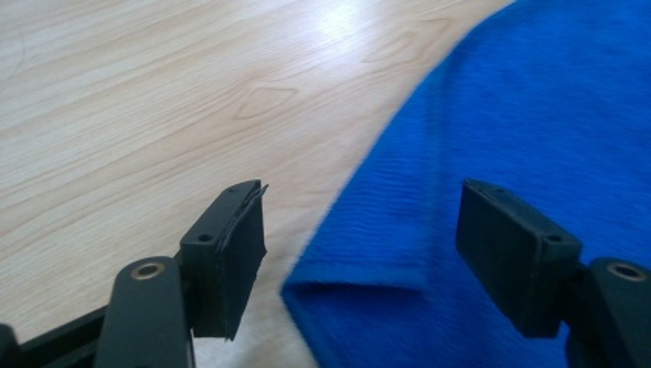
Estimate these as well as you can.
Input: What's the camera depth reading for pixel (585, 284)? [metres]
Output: 0.061 m
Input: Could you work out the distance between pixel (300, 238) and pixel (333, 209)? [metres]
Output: 0.016 m
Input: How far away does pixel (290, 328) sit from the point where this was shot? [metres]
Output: 0.105 m
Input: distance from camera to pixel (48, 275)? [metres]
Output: 0.115 m
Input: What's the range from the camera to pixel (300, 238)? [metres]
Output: 0.121 m
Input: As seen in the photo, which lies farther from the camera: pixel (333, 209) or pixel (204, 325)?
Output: pixel (333, 209)
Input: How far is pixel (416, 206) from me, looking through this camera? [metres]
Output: 0.121 m
